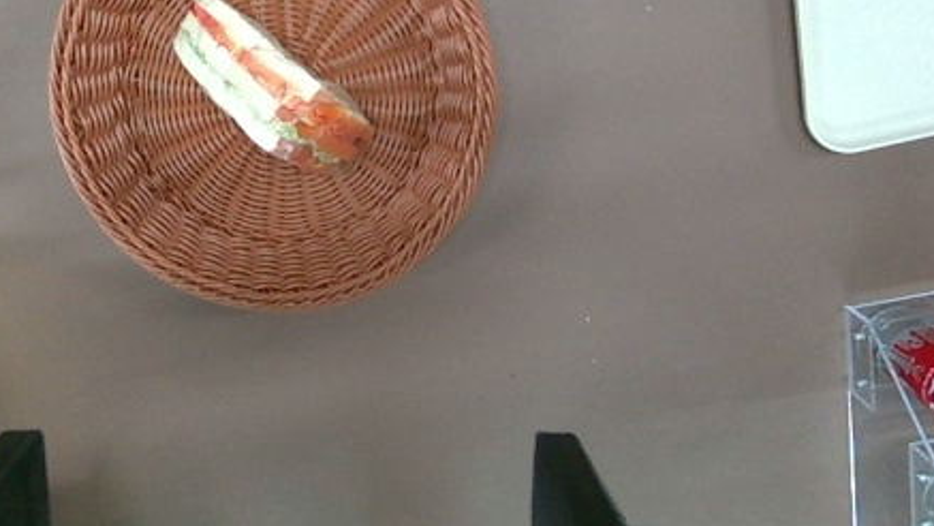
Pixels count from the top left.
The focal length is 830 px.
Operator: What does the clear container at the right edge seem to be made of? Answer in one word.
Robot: Plastic
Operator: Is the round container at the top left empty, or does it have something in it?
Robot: It has something in it.
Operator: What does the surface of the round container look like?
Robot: It has a woven pattern with strands radiating out from the centre.
Operator: Compute the lateral displacement of the sandwich near (270, 78) from the center of the fingertips.
Robot: Should be 3.7 centimetres to the left.
Operator: How much should the hand move up or down, in its own frame, to line up with the sandwich near (270, 78)?
Robot: Just 5.7 centimetres up.
Operator: I need to line up with the round reddish-brown wicker basket near (129, 193). How far sideways?
Robot: 14.6 centimetres to the left or so.
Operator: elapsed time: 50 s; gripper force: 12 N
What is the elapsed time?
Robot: 50 s
